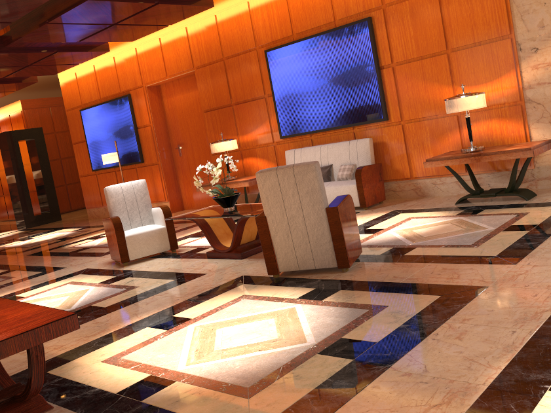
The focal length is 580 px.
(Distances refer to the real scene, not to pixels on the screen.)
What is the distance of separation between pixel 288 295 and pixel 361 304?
0.71m

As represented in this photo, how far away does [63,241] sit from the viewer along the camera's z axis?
34.3ft

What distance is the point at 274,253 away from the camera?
5000 mm

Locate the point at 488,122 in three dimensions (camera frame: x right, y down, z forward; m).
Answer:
(2.65, -1.05, 7.26)

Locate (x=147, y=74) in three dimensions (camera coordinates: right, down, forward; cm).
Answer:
(-255, -264, 1140)

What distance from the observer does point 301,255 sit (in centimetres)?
494

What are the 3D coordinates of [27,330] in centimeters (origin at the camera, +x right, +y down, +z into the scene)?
(-118, 59, 276)

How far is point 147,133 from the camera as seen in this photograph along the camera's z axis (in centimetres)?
1180

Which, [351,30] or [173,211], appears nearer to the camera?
[351,30]

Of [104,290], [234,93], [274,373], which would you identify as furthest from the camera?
[234,93]

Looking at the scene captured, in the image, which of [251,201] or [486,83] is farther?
[251,201]

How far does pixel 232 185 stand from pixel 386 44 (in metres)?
3.18

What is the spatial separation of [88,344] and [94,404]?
3.70 ft

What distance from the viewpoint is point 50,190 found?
1503 centimetres

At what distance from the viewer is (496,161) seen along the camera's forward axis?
7309 millimetres

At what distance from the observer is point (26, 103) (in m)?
16.6

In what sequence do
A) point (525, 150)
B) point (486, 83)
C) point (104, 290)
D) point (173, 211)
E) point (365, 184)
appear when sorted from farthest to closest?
point (173, 211) > point (365, 184) > point (486, 83) > point (525, 150) > point (104, 290)

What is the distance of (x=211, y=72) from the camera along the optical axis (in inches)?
403

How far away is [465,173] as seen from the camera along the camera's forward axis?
25.0 feet

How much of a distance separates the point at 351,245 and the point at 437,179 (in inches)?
135

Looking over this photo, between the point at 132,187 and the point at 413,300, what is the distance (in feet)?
15.0

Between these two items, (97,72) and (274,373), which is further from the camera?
(97,72)

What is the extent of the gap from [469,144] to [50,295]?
5.33 m
